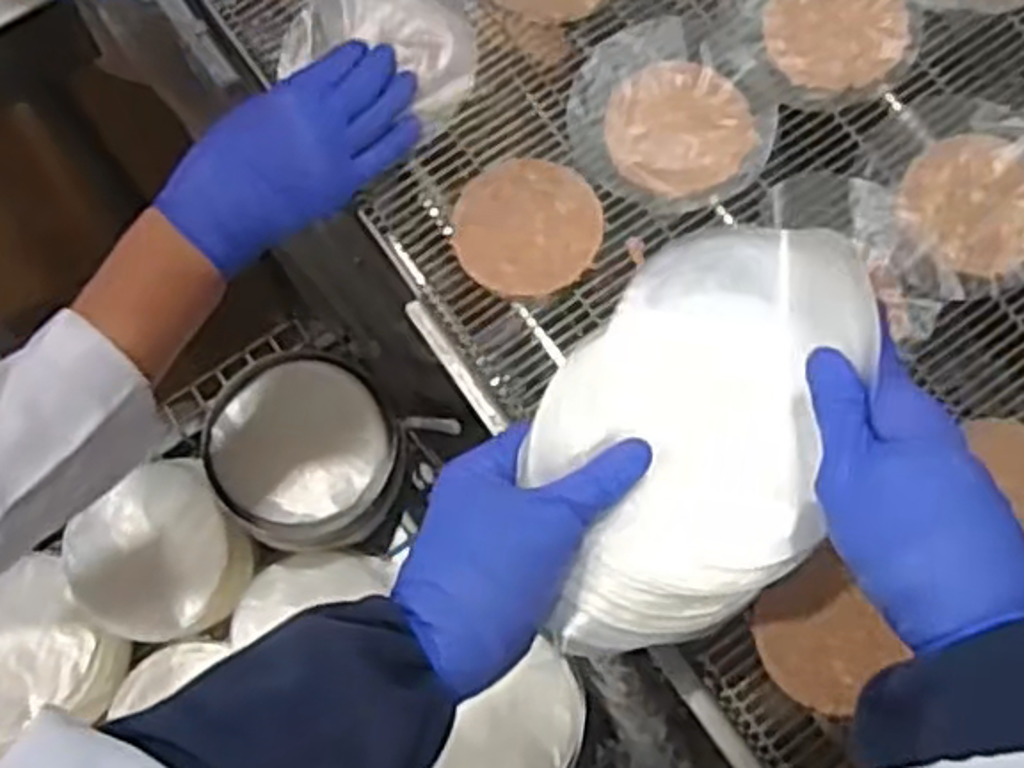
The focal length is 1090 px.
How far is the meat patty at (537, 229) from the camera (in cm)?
63.2
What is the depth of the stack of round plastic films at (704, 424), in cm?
47.6
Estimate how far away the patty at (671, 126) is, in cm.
65.1
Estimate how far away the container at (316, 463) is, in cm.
84.5
